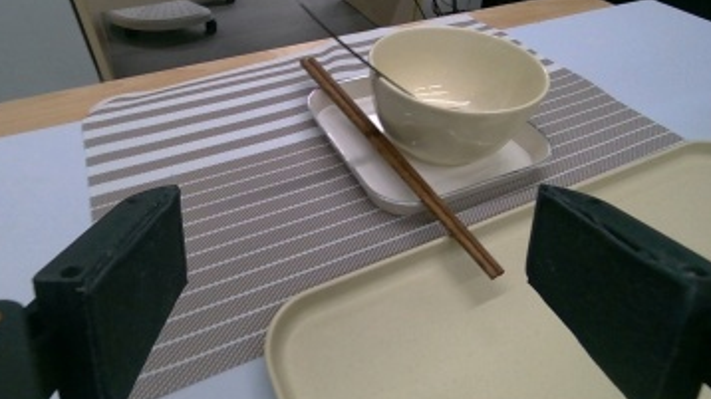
Question: The cream bowl at (473, 78) width? Tell me briefly.
Answer: I'd say 10.9 cm.

Question: Need the closer of the striped placemat at (219, 135) and the chopstick at (433, 203) to the camera. Tell me briefly.
Answer: The chopstick is nearer the lens.

